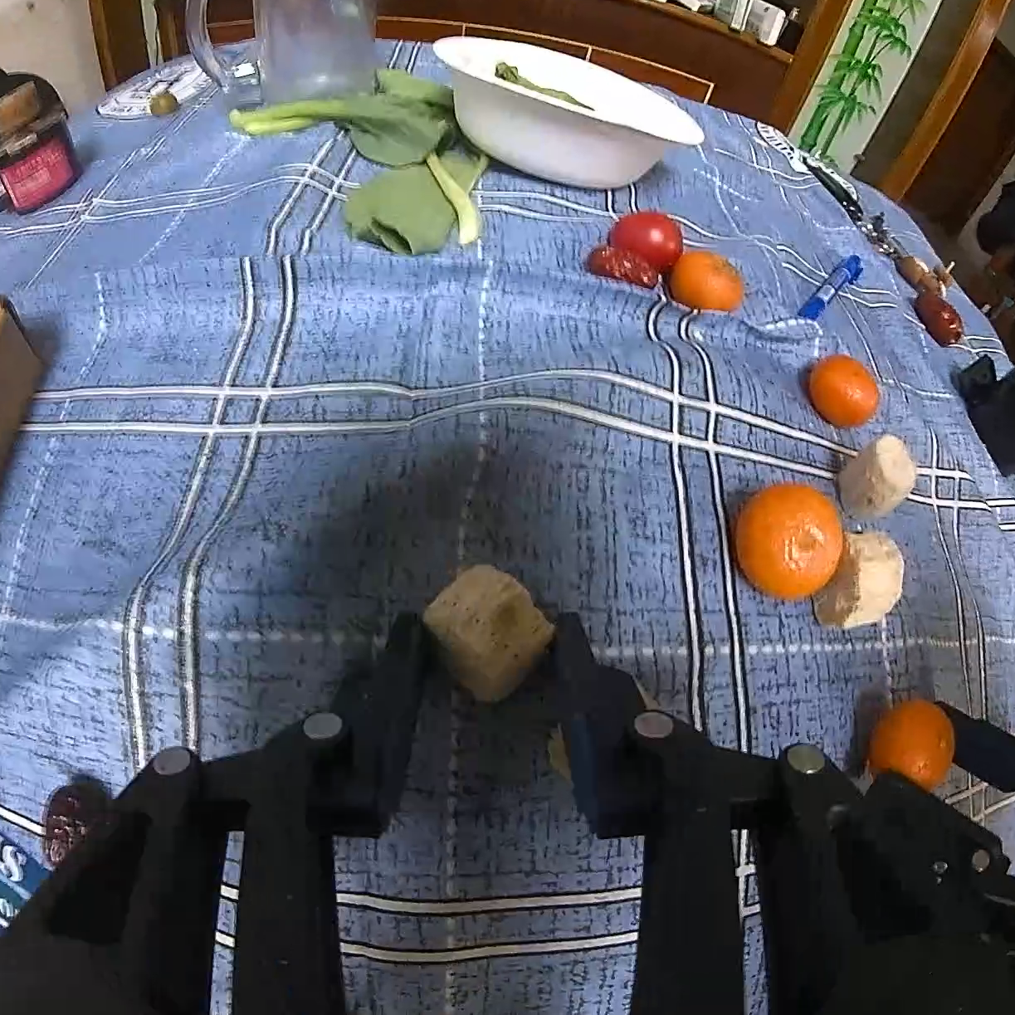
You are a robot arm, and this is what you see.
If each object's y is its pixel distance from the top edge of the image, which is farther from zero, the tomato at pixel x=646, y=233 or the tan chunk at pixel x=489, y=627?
The tan chunk
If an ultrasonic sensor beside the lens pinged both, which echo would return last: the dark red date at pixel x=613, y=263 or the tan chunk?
The dark red date
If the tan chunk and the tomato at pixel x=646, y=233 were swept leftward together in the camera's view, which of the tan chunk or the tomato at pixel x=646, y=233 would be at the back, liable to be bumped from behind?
The tomato
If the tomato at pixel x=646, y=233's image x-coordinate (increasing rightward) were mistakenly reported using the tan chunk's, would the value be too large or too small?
Too small
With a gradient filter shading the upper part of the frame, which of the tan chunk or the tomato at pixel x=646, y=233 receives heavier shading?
The tomato
